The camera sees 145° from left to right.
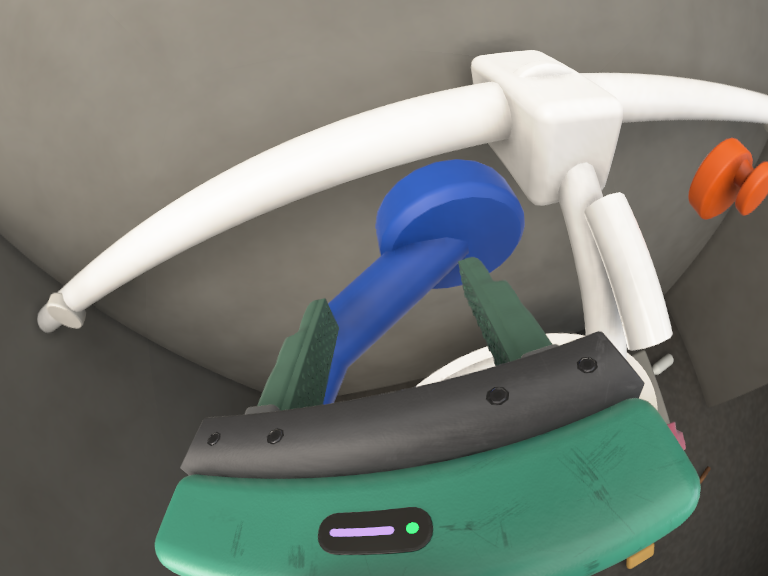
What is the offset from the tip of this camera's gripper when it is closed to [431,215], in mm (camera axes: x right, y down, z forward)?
(21, -45, 15)

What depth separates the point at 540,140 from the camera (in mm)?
247

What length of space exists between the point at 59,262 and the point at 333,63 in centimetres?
87.6

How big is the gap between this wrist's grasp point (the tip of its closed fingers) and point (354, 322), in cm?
3.4

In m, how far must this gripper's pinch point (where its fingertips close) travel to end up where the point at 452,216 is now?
0.060

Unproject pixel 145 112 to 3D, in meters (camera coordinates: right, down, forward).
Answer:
(-0.377, -0.277, 0.316)

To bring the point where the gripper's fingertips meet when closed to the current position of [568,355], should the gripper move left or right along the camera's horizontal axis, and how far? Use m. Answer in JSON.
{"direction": "right", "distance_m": 0.034}

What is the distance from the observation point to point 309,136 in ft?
1.016

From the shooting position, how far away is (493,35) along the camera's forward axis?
316 millimetres

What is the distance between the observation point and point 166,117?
0.338 meters

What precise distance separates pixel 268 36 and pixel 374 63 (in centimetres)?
15.5

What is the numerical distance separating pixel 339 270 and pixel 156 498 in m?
1.017

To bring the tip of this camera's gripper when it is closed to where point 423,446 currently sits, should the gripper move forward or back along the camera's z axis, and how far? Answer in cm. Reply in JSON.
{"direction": "back", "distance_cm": 10.2}

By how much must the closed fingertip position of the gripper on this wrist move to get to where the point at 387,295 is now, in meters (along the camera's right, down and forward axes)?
(-0.004, 0.000, 0.024)

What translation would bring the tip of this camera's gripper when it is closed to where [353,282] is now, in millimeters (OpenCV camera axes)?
(-25, -7, 33)

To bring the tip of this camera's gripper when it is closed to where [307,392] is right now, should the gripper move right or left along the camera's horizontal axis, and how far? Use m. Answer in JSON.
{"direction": "left", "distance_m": 0.034}

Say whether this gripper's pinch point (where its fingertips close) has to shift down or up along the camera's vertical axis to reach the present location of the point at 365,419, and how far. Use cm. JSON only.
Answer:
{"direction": "down", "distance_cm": 2.4}

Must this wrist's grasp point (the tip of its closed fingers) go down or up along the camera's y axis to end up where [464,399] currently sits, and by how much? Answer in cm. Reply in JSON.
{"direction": "down", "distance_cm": 1.9}

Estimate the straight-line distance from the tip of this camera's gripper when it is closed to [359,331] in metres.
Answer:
0.036

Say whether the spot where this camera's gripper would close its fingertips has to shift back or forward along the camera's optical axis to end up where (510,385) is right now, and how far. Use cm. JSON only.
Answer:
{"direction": "back", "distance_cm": 9.6}
